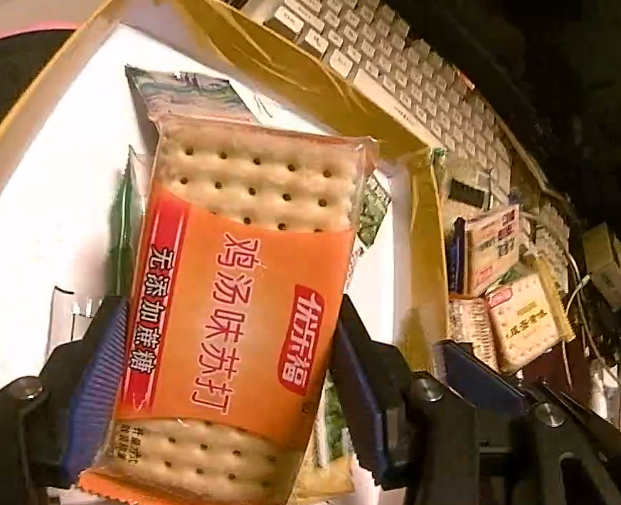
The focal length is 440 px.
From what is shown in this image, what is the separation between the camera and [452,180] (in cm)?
30.3

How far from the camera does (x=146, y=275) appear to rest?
0.102m

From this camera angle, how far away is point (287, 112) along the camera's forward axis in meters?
0.271

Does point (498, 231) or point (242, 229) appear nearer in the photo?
point (242, 229)

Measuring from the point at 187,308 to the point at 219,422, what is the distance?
30 mm

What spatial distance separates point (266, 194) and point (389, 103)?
23.9cm

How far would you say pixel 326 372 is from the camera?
0.109 metres

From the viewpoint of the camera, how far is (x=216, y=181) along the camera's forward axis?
0.345 ft

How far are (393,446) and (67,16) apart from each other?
1324 millimetres

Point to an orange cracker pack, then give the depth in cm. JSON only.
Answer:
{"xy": [240, 331], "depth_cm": 10.4}

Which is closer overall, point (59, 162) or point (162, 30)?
point (59, 162)

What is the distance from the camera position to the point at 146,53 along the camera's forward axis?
0.216 meters

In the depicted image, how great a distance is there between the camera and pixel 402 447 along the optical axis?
7.5 cm

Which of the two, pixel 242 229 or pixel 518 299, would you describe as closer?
pixel 242 229

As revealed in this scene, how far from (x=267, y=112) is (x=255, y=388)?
0.197m

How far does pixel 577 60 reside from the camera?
0.345 m

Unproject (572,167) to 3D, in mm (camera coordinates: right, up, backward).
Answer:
(318, 87, -450)

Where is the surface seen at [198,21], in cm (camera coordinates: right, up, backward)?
(-6.1, 13.2, -21.9)
